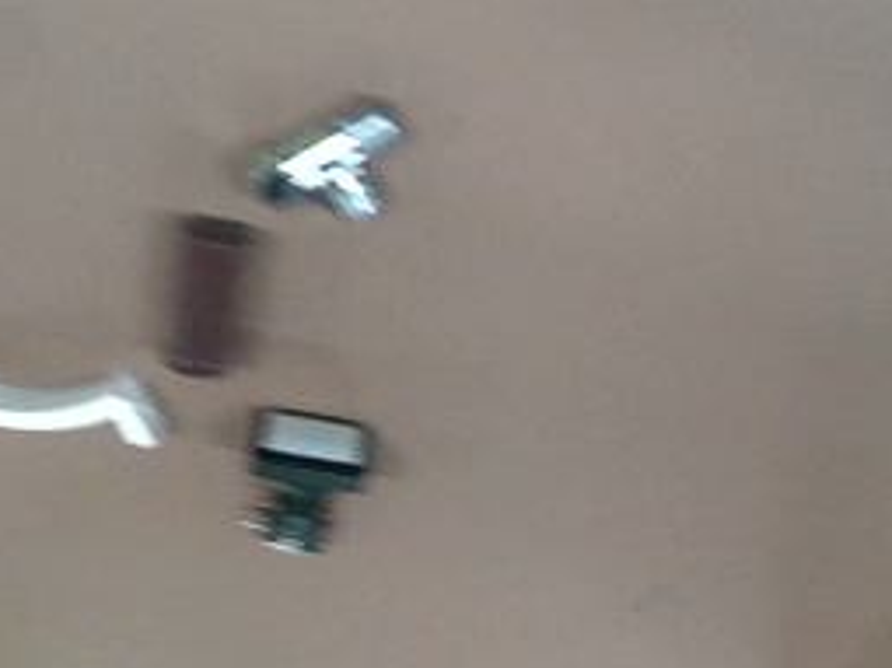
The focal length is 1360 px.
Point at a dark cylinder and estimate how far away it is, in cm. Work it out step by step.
Position in the image: (211, 264)
Opposite edges: (197, 376), (220, 217)
Apparent span = √((220 − 197)² + (376 − 217)²) = 161 px
Physical span ≈ 6.6 cm
Depth = focal length × physical span / apparent span = 1360 × 6.6 / 161 = 55.8 cm
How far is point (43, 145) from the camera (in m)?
0.537
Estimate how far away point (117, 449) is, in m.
0.594
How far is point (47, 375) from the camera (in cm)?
57.8
